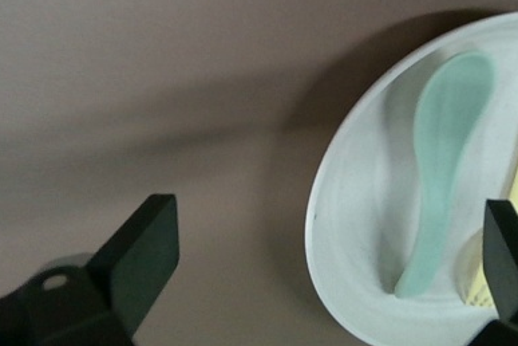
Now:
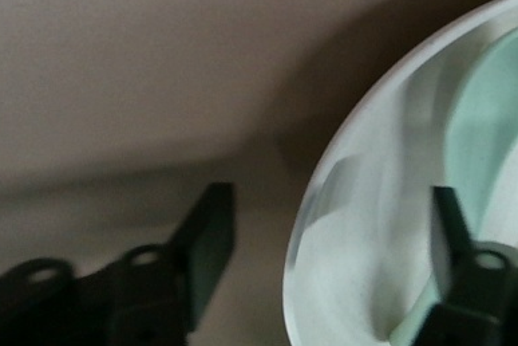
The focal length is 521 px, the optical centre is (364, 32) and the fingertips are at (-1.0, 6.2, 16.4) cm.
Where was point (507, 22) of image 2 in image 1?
[456, 48]
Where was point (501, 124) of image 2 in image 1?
[456, 124]
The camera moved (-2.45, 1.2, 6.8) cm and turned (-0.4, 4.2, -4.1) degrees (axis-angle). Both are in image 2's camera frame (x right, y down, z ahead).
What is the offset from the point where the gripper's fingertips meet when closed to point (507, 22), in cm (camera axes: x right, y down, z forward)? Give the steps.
Match in image 1: (456, 48)
Lens distortion: small
With the camera's turn undone = (456, 48) rotated by (0.4, -4.2, 4.1) degrees = (416, 49)
Parallax in x = 416 - 507 = -91 px
Pixels from centre = 416 - 364 = 52 px
Depth = (focal length · move right - pixels from centre · move ahead) / parallax = (521 · (-2.45) - 52 · 6.8) / (-91) = (-1276.45 - 353.6) / (-91) = -1630.05 / (-91) = 17.9 cm
Right of the camera = (x - centre x) · depth / focal length = (507 - 364) · 17.9 / 521 = 4.9 cm
Down from the camera = (y - centre y) · depth / focal length = (22 - 32) · 17.9 / 521 = -0.3 cm
Offset = (right, down, depth) - fingertips = (4.9, -0.3, 17.9) - (-1.0, 6.2, 16.4) = (5.9, -6.5, 1.5) cm
Between the fingers? no
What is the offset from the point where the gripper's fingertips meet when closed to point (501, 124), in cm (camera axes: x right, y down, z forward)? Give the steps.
Match in image 1: (456, 124)
Lens distortion: small
With the camera's turn undone = (456, 124) rotated by (0.4, -4.2, 4.1) degrees = (410, 124)
Parallax in x = 410 - 501 = -91 px
Pixels from centre = 410 - 364 = 46 px
Depth = (focal length · move right - pixels from centre · move ahead) / parallax = (521 · (-2.45) - 46 · 6.8) / (-91) = (-1276.45 - 312.8) / (-91) = -1589.25 / (-91) = 17.5 cm
Right of the camera = (x - centre x) · depth / focal length = (501 - 364) · 17.5 / 521 = 4.6 cm
Down from the camera = (y - centre y) · depth / focal length = (124 - 32) · 17.5 / 521 = 3.1 cm
Offset = (right, down, depth) - fingertips = (4.6, 3.1, 17.5) - (-1.0, 6.2, 16.4) = (5.6, -3.1, 1.1) cm
Between the fingers? no
